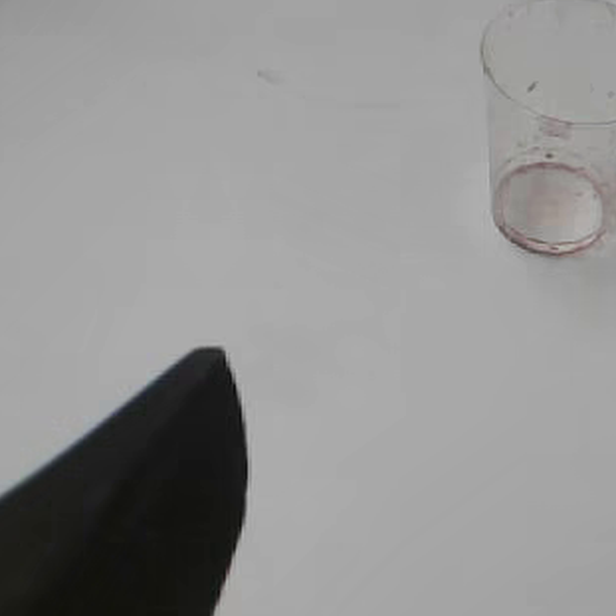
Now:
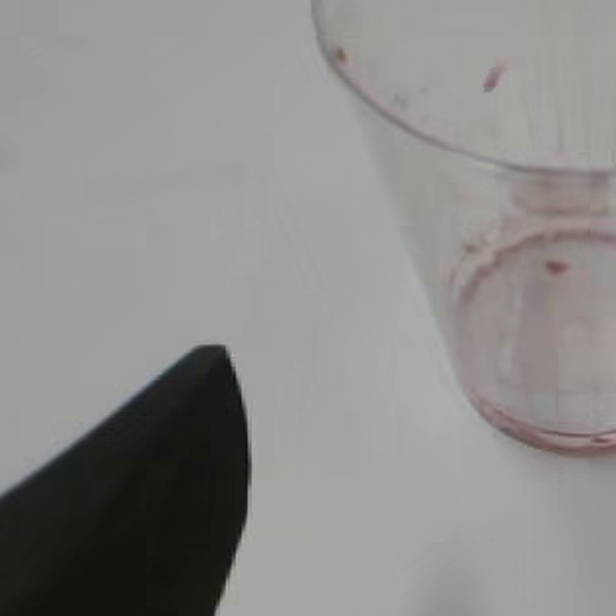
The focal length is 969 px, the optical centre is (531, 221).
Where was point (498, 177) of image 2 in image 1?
[535, 118]
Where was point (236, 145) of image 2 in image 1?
[395, 93]
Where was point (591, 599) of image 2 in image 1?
[537, 306]
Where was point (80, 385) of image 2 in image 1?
[322, 189]
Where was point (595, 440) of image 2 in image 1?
[551, 248]
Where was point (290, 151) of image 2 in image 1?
[421, 100]
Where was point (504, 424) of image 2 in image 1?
[511, 236]
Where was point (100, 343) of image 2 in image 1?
[330, 173]
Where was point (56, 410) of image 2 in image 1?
[312, 197]
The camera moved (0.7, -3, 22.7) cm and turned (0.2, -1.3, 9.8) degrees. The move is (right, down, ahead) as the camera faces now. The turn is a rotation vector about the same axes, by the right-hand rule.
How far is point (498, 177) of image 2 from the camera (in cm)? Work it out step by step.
Match in image 1: (535, 118)
Lens distortion: small
Corrected for the turn = (535, 118) rotated by (-0.2, 1.3, -9.8) degrees = (540, 120)
Shift in y = 120 - 177 = -57 px
Pixels from centre = 120 - 221 = -101 px
Depth = (focal length * move down - pixels from centre * move ahead) / shift = (969 * (-3) - (-101) * 22.7) / (-57) = (-2907 - (-2292.7)) / (-57) = -614.3 / (-57) = 10.8 cm
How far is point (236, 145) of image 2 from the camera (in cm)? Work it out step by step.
Match in image 1: (395, 93)
Lens distortion: small
Corrected for the turn = (395, 93) rotated by (-0.2, 1.3, -9.8) degrees = (398, 120)
Shift in x = 398 - 236 = 162 px
Pixels from centre = 398 - 531 = -133 px
Depth = (focal length * move right - pixels from centre * move ahead) / shift = (969 * 0.7 - (-133) * 22.7) / 162 = (678.3 - (-3019.1)) / 162 = 3697.4 / 162 = 22.8 cm
